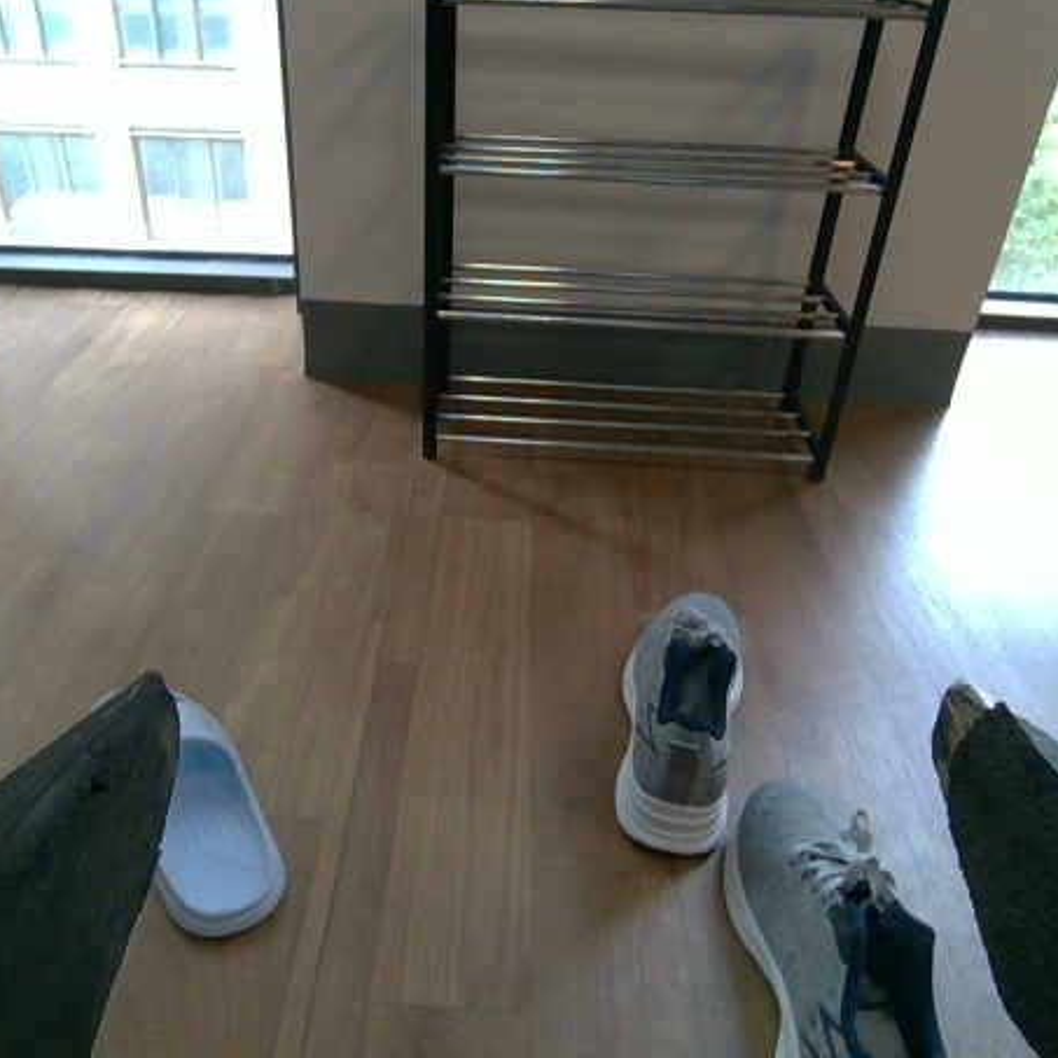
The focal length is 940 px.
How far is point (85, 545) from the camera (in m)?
0.98
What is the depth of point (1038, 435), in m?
1.25
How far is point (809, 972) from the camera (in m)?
0.54
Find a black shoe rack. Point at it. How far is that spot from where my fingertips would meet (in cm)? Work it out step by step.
Where the fingertips would meet: at (546, 707), depth ≈ 10.2 cm
Black shoe rack: at (617, 426), depth ≈ 124.4 cm
Forward = object depth − fingertip depth = 124.4 − 10.2 = 114.2 cm
Right of the fingertips ≈ 19.5 cm
Down from the fingertips ≈ -13.4 cm
Distance = √(forward² + right² + down²) = √(114.2² + 19.5² + (-13.4)²) = 116.6 cm
